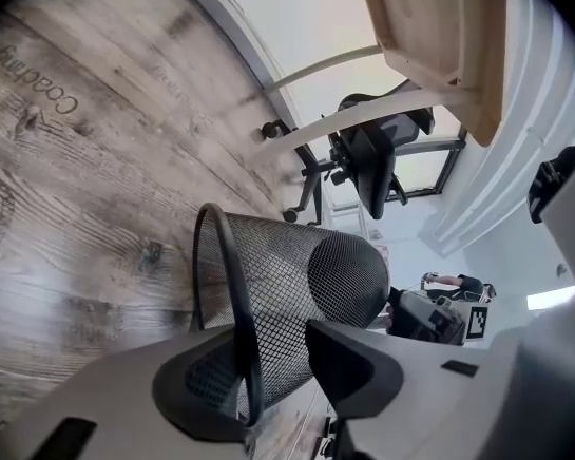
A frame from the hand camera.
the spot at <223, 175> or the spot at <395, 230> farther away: The spot at <395, 230>.
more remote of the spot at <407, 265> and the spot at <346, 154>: The spot at <407, 265>.
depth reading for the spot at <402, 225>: 89 inches.
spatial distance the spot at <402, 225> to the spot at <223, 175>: 108 inches.
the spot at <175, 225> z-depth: 9 inches.
